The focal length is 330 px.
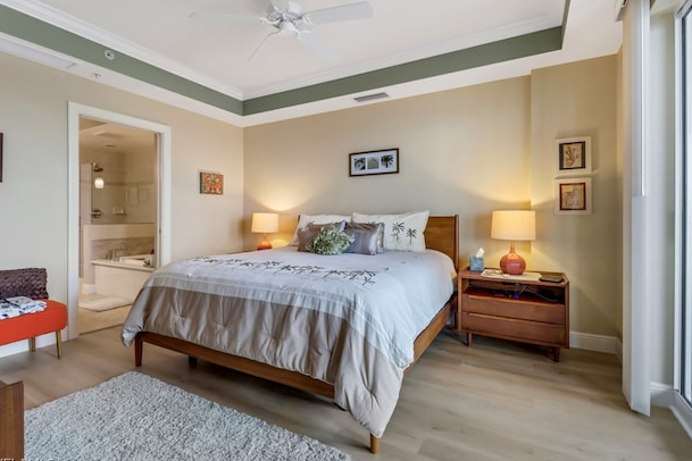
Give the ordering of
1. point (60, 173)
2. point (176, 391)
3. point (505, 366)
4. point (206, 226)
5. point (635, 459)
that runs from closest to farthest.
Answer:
point (635, 459), point (176, 391), point (505, 366), point (60, 173), point (206, 226)

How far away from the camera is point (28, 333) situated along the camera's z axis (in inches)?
96.2

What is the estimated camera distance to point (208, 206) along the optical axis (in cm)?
449

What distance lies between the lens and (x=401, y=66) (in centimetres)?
342

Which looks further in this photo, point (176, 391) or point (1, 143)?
point (1, 143)

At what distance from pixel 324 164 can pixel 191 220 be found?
1.86m

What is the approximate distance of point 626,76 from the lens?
2.04 meters

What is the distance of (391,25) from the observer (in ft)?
9.53

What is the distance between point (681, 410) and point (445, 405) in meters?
1.26

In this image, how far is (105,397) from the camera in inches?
79.1

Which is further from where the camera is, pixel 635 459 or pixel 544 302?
pixel 544 302

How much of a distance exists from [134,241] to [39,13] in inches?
180

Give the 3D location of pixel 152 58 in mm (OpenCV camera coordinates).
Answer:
(-1960, -1743, 3380)

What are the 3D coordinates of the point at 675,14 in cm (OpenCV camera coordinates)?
(187, -123, 195)

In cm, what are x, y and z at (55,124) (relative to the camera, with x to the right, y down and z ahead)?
(-262, -96, 298)

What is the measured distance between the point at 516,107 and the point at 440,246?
60.2 inches

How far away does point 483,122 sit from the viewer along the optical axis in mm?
3406

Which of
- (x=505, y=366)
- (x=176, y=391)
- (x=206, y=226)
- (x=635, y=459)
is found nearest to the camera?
(x=635, y=459)

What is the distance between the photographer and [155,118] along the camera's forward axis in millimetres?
3818

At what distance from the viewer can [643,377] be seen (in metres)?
1.91

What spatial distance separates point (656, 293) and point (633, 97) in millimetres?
1159

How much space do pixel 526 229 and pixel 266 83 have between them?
10.9ft

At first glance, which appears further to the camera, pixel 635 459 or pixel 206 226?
pixel 206 226
